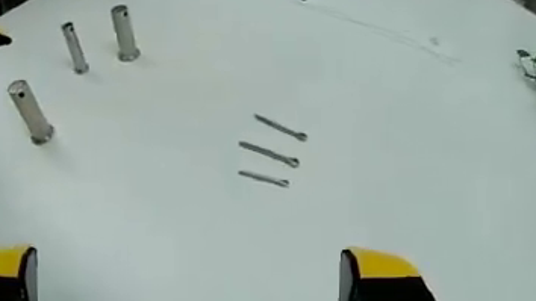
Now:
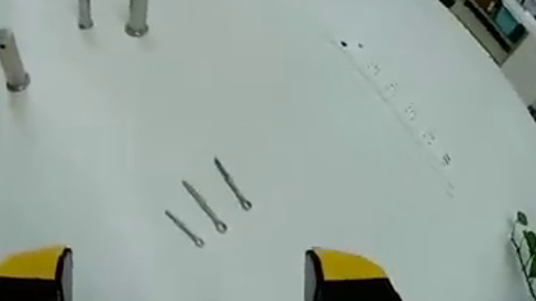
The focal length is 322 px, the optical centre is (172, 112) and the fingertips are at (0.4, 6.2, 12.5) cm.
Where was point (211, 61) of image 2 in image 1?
[206, 53]
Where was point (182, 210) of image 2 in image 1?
[252, 165]
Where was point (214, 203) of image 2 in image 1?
[275, 147]
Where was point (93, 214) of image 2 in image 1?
[174, 205]
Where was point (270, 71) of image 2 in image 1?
[259, 41]
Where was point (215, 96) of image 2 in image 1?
[225, 74]
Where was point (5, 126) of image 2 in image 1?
[47, 173]
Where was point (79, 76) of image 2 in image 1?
[98, 107]
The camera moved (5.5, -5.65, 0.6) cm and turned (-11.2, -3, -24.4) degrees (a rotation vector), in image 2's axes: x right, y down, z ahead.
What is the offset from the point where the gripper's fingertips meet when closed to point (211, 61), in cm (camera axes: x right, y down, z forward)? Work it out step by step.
Same point in image 1: (206, 53)
Lens distortion: small
With the camera's turn undone = (206, 53) rotated by (11.2, 3, 24.4) degrees = (261, 11)
Shift in x = 261 - 211 = 50 px
Pixels from centre = 261 - 172 = 89 px
Depth = (focal length * move right - pixels from centre * move ahead) / shift = (322 * 5.5 - 89 * 0.6) / 50 = (1771 - 53.4) / 50 = 1717.6 / 50 = 34.4 cm
Right of the camera ~ 4.2 cm
Down from the camera ~ -5.6 cm
From the fingertips = (right, down, depth) - fingertips = (4.2, -5.6, 34.4) - (0.4, 6.2, 12.5) = (3.8, -11.8, 21.9) cm
Between the fingers? no
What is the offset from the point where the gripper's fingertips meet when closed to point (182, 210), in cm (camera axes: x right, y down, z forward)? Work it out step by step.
Same point in image 1: (252, 165)
Lens distortion: small
With the camera's turn undone = (252, 165) rotated by (11.2, 3, 24.4) degrees = (252, 135)
Shift in y = 135 - 210 = -75 px
Pixels from centre = 135 - 112 = 23 px
Depth = (focal length * move down - pixels from centre * move ahead) / shift = (322 * (-5.65) - 23 * 0.6) / (-75) = (-1819.3 - 13.8) / (-75) = -1833.1 / (-75) = 24.4 cm
Right of the camera ~ 0.8 cm
Down from the camera ~ 7.7 cm
From the fingertips = (right, down, depth) - fingertips = (0.8, 7.7, 24.4) - (0.4, 6.2, 12.5) = (0.4, 1.5, 11.9) cm
Between the fingers? no
